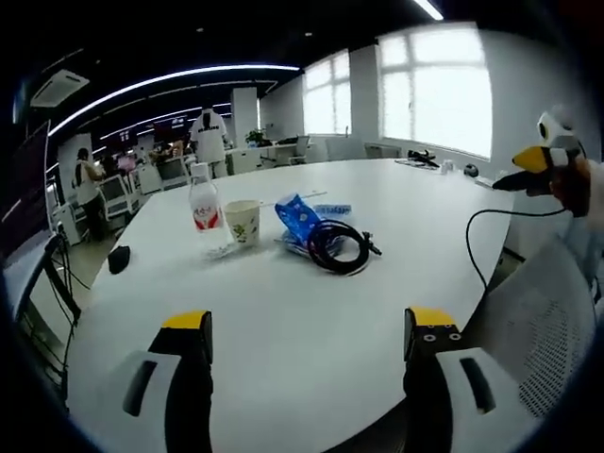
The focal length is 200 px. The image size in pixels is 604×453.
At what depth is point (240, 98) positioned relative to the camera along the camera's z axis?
15.942 ft

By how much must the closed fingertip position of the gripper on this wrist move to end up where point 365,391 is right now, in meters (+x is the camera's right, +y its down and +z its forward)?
(0.059, 0.114, 0.014)

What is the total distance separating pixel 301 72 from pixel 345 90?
6.005 ft

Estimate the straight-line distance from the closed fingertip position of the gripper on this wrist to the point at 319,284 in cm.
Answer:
17.0

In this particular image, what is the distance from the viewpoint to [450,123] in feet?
5.632

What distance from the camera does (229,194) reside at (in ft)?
2.376

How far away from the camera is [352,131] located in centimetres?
324.1

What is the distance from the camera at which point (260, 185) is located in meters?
0.818

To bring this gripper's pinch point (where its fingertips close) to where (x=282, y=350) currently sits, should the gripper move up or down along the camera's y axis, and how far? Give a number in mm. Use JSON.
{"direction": "down", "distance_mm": 91}

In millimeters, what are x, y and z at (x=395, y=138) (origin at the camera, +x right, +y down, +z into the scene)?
(1282, -1259, 2513)

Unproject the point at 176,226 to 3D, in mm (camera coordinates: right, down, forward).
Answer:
(-380, 7, 482)

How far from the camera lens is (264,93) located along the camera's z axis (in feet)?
18.925

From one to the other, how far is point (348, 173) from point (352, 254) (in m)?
0.721

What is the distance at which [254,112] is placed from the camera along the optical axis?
5214mm

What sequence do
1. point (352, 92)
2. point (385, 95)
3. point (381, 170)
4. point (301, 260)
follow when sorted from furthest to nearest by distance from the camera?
point (352, 92), point (385, 95), point (381, 170), point (301, 260)

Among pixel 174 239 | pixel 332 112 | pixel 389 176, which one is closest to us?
pixel 174 239

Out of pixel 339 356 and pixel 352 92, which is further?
pixel 352 92

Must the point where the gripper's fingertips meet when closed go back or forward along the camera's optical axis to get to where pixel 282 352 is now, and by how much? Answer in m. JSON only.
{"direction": "forward", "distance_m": 0.063}

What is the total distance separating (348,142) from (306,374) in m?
1.991

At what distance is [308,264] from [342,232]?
87 millimetres

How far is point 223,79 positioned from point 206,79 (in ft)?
1.619

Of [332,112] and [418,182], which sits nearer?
[418,182]

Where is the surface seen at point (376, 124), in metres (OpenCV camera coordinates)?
(1.071, -1.581, 2.724)

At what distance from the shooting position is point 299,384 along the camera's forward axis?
151 millimetres

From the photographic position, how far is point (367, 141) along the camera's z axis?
9.825 ft

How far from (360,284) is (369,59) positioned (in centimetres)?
353.9

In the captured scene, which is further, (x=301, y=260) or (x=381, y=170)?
(x=381, y=170)
